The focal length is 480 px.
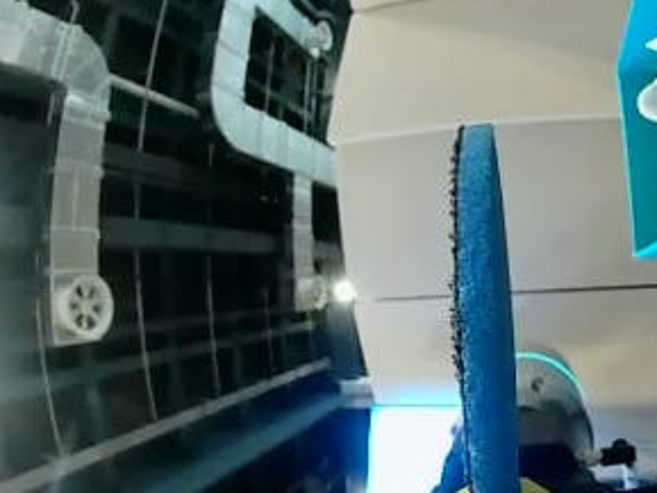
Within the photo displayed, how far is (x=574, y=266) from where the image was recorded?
1.664 metres

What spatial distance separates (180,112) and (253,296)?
2262 mm

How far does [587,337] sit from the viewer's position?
1.688 meters

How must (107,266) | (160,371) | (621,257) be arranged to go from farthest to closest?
(160,371) → (107,266) → (621,257)

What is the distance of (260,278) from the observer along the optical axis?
5786 mm

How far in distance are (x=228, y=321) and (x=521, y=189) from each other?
4236 mm

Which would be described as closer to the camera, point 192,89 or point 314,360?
point 192,89

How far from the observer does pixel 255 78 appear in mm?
5595

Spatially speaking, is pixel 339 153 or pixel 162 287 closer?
pixel 339 153

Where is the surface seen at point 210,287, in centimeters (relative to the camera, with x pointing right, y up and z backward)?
(-132.5, -40.5, -517.9)

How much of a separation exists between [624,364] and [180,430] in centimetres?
439.1

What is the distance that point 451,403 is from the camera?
1.982 metres

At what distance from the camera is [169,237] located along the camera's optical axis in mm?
4780

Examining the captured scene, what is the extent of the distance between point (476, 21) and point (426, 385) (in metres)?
1.638

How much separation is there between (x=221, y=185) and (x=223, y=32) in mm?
1691

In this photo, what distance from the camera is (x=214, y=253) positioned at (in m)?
5.229

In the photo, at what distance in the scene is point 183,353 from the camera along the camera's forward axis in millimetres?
4815

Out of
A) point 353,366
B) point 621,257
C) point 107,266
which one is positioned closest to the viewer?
point 621,257

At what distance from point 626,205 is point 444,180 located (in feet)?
2.344

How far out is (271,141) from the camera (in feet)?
18.727

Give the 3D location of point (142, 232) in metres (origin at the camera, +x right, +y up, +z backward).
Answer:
(-1.886, 0.178, -4.525)

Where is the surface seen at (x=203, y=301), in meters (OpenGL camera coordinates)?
(-1.390, -0.539, -5.101)

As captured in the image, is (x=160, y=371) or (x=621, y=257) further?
(x=160, y=371)
